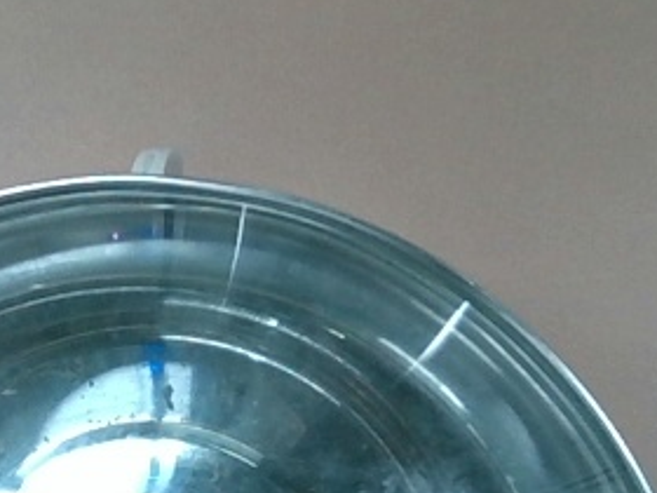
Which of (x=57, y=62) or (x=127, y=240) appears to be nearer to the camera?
(x=127, y=240)

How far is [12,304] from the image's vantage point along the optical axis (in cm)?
19.7

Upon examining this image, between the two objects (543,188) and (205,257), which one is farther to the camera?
(543,188)

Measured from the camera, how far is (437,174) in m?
0.360

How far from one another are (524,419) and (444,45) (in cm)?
19.7

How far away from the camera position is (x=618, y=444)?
203 mm

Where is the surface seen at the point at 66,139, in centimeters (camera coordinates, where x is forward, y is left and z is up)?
(33.7, 9.8, 4.0)

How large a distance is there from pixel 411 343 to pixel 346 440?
29 millimetres

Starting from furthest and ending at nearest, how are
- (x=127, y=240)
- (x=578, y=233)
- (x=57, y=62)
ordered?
(x=578, y=233)
(x=57, y=62)
(x=127, y=240)

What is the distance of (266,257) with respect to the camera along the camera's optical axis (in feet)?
0.658

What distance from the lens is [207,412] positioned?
0.214 meters

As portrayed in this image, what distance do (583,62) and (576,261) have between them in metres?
0.076

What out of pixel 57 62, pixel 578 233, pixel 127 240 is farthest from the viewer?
pixel 578 233

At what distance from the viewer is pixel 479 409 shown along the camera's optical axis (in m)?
0.209

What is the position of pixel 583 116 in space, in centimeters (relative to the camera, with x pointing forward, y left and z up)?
(37.3, -9.4, 4.7)

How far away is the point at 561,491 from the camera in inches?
8.14

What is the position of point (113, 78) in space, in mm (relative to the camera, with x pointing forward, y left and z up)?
(344, 81, 63)

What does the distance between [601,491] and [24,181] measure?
228 millimetres

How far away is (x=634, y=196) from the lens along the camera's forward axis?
0.371 m

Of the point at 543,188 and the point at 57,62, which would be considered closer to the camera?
the point at 57,62

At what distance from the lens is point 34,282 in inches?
7.69

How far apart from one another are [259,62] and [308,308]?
17.1cm

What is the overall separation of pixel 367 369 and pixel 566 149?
188 mm
